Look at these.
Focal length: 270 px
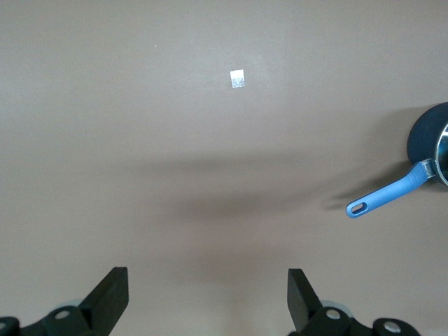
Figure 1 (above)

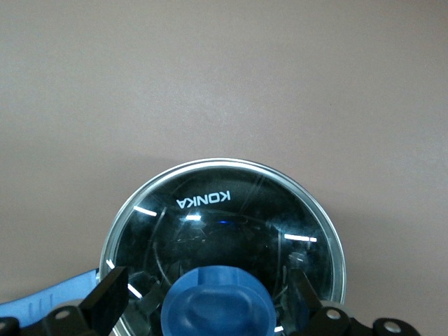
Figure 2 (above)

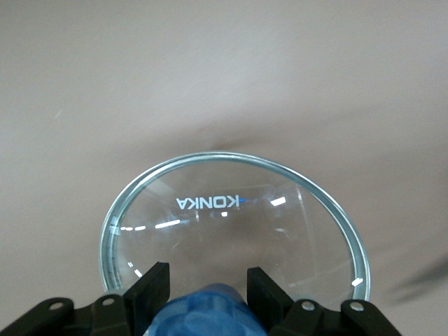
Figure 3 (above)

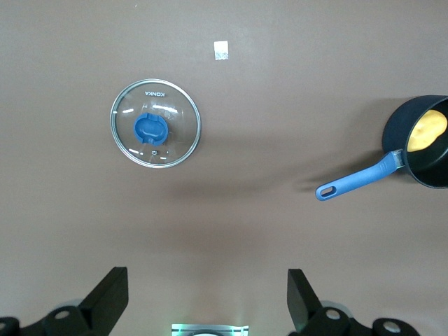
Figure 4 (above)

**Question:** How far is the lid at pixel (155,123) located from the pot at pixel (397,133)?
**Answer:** The distance is about 44.7 cm.

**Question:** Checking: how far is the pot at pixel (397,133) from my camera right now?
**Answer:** I'd say 50.3 cm.

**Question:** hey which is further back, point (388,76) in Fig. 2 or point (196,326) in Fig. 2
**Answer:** That would be point (388,76) in Fig. 2.

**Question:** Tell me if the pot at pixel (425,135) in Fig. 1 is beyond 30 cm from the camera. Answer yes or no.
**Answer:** Yes.

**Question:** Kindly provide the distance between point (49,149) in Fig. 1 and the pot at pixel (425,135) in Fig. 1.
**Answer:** ~72.2 cm

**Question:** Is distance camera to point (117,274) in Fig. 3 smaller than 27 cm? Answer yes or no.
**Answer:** Yes.

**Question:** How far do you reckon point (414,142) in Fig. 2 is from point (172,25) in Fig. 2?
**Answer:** Close to 26.4 cm.

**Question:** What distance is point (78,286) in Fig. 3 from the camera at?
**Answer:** Around 34.1 cm.

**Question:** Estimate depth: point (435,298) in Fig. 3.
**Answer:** Around 35.8 cm.

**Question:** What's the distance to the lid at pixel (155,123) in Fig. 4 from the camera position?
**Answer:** Around 49.0 cm.

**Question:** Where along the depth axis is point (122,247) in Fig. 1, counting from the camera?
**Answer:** 59.7 cm.

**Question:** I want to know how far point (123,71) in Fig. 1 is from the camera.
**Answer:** Maybe 50.4 cm.

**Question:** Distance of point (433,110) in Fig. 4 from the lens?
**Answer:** 50.3 cm from the camera.

